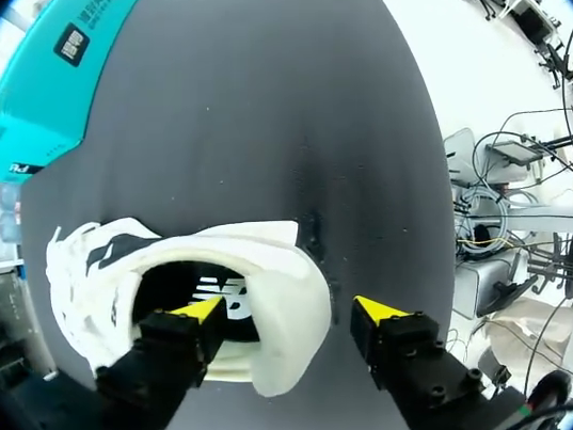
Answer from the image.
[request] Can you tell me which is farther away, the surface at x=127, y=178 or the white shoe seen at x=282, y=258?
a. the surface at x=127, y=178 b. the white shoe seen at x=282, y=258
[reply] a
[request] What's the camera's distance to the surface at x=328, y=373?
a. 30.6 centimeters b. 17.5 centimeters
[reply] b
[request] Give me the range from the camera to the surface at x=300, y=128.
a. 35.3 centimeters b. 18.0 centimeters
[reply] b
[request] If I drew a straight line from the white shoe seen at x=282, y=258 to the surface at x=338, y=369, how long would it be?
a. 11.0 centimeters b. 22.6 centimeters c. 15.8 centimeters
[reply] c
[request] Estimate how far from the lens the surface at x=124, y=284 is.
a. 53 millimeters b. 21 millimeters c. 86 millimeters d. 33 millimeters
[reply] c
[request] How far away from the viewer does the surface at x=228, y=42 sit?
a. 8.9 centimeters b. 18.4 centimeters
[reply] b
